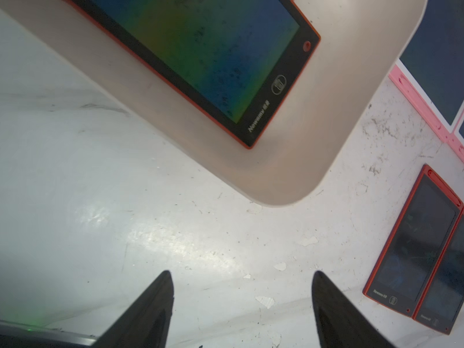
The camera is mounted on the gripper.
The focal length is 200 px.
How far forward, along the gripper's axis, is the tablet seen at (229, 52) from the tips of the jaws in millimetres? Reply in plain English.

158 mm forward.

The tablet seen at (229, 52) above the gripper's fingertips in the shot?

Yes.

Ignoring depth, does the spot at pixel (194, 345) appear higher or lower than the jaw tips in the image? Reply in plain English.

In the image, the spot at pixel (194, 345) appears lower than the jaw tips.

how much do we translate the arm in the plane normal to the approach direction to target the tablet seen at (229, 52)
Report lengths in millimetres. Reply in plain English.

Go 16 mm left and 99 mm up.

